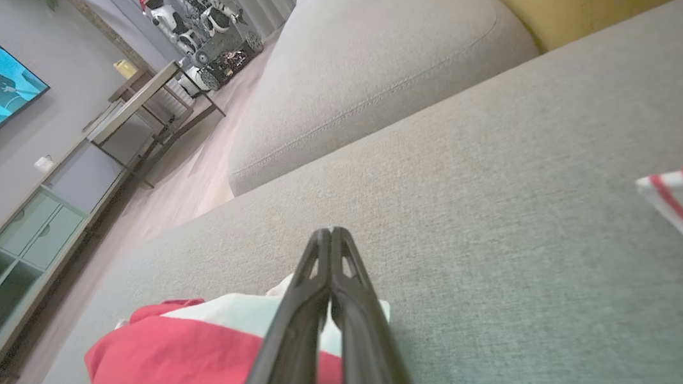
Q1. If I drew a straight line from the surface at <477, 358> to the garment at pixel <186, 360>, how long would it be?
(A) 1.2cm
(B) 5.7cm
(C) 12.4cm
(D) 2.6cm
A1. C

Q2. How do the surface at <208, 130> and the garment at pixel <186, 360> compare, which is closer to the camera?
(A) the surface at <208, 130>
(B) the garment at pixel <186, 360>
A2. B

Q3. Estimate how far from the lens the surface at <630, 374> is.
(A) 11.0cm
(B) 6.1cm
A3. A

Q4. So which is further, the surface at <477, 358> or the surface at <182, 37>?
(A) the surface at <477, 358>
(B) the surface at <182, 37>
A4. B

Q5. How far does the camera sit from the surface at <127, 63>?
(A) 270.8cm
(B) 159.8cm
(C) 458.8cm
A5. A

Q6. What is the true 3D distance from the surface at <326, 86> to the surface at <208, 130>?
(A) 75.6cm
(B) 204.8cm
(C) 124.4cm
A6. B

